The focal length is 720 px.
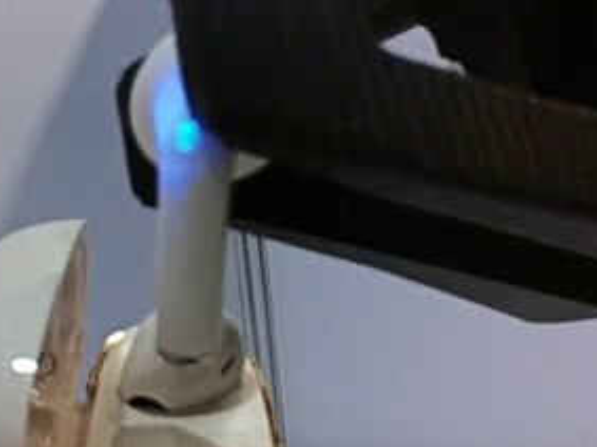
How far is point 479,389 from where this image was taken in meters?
0.846

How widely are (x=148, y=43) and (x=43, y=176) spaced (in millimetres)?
240

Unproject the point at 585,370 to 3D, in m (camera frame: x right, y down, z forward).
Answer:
(0.333, 0.169, 0.778)

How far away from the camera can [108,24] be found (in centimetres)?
76.4

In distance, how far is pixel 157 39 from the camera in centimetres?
83.7

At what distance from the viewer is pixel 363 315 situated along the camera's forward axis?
914mm

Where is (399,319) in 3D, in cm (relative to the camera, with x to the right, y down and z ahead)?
(12.8, 11.9, 88.9)

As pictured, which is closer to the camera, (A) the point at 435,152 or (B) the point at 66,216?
(A) the point at 435,152

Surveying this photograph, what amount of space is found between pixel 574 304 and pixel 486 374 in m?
0.783

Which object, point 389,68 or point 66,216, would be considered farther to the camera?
point 66,216

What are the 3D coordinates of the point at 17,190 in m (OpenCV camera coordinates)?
(-0.264, -0.030, 0.642)

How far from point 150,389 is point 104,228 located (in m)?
0.695

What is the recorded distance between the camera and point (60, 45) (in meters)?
0.697

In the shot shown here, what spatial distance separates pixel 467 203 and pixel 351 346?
0.887m

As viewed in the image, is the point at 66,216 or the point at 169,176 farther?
the point at 66,216

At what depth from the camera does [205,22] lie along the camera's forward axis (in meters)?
0.053

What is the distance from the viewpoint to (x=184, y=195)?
2.58 inches

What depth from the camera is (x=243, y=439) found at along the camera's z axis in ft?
0.247

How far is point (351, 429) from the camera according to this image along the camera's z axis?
940mm

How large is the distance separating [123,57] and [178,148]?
765 mm

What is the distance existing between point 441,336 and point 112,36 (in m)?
0.525
